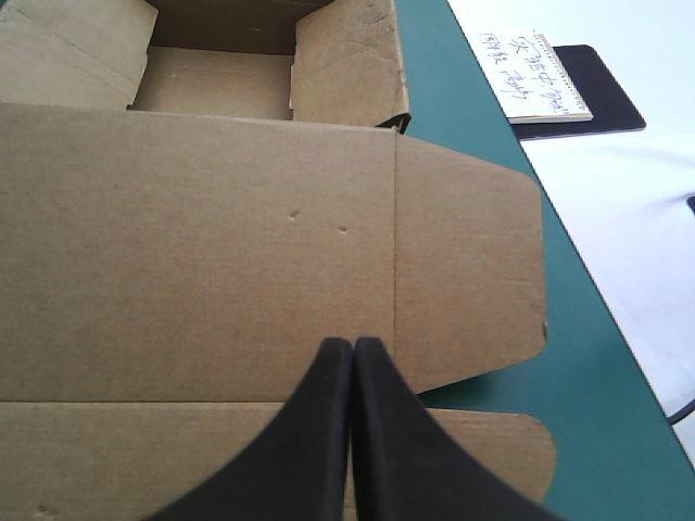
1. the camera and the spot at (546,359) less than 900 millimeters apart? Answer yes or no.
Yes.
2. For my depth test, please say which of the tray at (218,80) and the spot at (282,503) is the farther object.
tray at (218,80)
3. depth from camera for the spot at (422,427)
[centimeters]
8.3
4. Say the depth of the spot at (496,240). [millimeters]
347
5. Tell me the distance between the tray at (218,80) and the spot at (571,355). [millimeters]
396
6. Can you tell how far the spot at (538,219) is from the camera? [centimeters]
35.9
